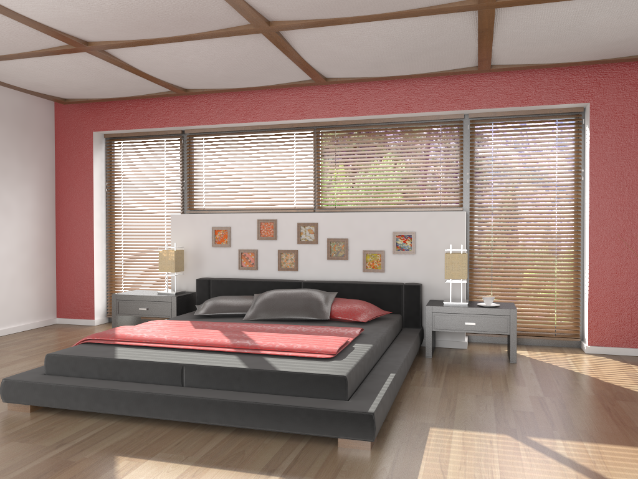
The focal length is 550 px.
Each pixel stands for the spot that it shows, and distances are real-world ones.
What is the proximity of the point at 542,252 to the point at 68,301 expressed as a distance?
493cm

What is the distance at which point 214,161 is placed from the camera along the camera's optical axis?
5.78m

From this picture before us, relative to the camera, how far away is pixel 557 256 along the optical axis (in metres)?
4.87

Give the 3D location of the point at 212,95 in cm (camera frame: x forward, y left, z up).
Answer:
(558, 108, 146)

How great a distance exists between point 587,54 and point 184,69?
3.09m

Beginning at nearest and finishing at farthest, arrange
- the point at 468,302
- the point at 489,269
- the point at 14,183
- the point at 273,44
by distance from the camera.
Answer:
the point at 273,44 < the point at 468,302 < the point at 489,269 < the point at 14,183

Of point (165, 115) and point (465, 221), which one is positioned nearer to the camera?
point (465, 221)

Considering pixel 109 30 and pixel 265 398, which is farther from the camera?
pixel 109 30

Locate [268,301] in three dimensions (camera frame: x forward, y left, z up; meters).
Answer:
(4.50, 0.41, -0.51)

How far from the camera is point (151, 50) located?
160 inches

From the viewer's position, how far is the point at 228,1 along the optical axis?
3.19 meters

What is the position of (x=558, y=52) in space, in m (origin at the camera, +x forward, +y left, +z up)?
(4.03, -1.75, 1.36)

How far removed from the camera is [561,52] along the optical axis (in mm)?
4028

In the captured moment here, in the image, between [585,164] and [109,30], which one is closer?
[109,30]

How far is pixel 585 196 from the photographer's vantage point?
477cm

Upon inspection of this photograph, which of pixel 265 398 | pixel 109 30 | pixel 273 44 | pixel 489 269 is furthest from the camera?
pixel 489 269

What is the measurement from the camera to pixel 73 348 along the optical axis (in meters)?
3.43

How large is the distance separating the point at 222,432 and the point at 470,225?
123 inches

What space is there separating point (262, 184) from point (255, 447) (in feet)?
11.0

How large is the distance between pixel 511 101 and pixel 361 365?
9.58 feet

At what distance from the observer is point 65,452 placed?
2595mm

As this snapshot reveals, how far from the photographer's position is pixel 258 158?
5706mm

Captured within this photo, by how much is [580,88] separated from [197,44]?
3140 millimetres
